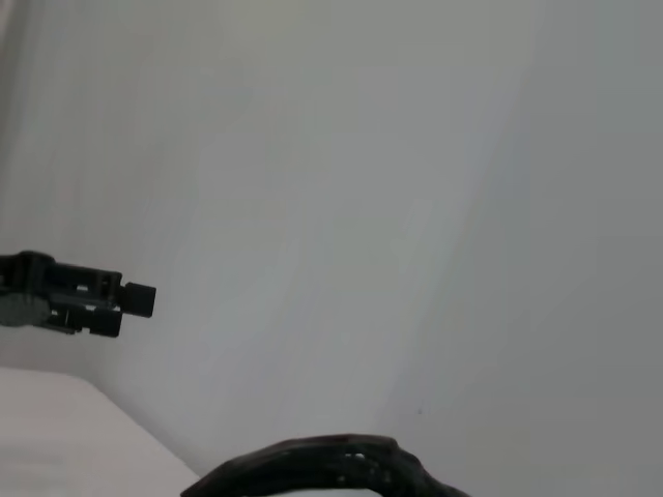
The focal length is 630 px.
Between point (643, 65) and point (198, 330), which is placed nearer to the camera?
point (643, 65)

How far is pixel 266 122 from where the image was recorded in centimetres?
64.6

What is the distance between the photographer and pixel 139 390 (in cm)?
70.3

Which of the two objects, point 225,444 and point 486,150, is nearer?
point 486,150

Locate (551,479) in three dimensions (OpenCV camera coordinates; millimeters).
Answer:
(135, 146, 402)

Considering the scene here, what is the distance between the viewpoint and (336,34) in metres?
0.601

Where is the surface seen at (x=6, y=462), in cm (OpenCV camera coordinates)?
(-27.6, 17.7, 52.7)

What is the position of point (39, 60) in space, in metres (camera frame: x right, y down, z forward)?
(-0.494, -0.314, 1.049)

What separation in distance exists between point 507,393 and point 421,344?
3.03 inches

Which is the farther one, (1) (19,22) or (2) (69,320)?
(1) (19,22)

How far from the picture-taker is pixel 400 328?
0.498 m

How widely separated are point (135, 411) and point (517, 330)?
456 millimetres

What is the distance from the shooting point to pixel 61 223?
0.898 metres

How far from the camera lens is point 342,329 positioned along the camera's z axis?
0.535 metres

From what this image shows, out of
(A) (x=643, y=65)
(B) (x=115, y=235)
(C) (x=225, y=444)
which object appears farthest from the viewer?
(B) (x=115, y=235)

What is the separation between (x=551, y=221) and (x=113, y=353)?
54.1cm

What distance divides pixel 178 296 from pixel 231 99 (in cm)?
22.4

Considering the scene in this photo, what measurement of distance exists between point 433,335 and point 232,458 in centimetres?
24.3

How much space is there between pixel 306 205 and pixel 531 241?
22.6cm

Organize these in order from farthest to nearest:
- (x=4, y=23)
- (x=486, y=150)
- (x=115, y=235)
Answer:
1. (x=4, y=23)
2. (x=115, y=235)
3. (x=486, y=150)

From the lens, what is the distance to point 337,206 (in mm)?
565

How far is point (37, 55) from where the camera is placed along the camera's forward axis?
41.73 inches

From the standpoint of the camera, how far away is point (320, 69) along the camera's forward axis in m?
0.608
